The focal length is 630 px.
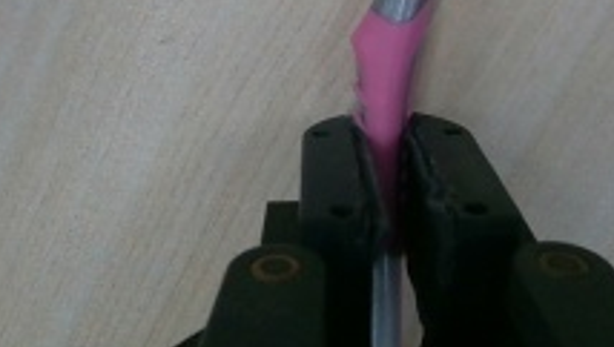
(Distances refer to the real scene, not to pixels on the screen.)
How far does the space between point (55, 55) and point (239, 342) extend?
77mm

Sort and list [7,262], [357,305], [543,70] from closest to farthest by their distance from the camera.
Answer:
[357,305] < [543,70] < [7,262]

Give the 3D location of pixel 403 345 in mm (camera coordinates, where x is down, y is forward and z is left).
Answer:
(28, 103, -16)

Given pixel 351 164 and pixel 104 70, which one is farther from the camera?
pixel 104 70

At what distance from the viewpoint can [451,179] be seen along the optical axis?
3.00 inches

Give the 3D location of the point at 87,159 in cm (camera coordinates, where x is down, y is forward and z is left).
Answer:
(-0.3, 11.8, 4.1)

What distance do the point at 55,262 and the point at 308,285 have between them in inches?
2.96

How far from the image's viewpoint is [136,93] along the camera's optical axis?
0.373ft

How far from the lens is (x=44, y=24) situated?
11.2 cm

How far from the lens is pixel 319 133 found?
92 mm

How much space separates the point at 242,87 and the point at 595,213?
6.7cm

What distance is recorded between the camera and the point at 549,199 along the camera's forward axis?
0.110 meters

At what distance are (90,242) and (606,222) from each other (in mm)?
96

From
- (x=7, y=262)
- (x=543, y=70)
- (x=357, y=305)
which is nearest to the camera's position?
(x=357, y=305)

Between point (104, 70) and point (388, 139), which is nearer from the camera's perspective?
point (388, 139)

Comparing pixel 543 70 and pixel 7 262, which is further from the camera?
pixel 7 262

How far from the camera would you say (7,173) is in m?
0.120

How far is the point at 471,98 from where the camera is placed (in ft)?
0.352

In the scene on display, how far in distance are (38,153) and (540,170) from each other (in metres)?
0.092

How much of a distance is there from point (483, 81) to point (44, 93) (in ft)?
0.261

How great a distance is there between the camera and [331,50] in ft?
0.354

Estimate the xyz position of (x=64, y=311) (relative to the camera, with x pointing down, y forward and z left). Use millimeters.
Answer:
(27, 126, 47)

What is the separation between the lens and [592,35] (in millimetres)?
102
